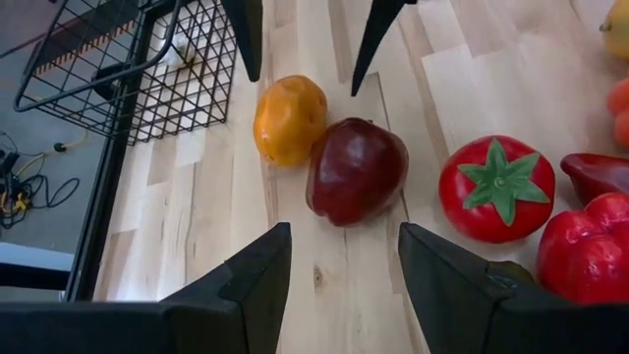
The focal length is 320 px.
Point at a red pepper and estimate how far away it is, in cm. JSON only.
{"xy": [597, 172], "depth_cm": 19.7}
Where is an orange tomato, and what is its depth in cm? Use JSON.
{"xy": [289, 124], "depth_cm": 27.6}
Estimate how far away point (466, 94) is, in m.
0.285
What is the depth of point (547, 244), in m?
0.174
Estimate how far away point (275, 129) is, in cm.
27.6
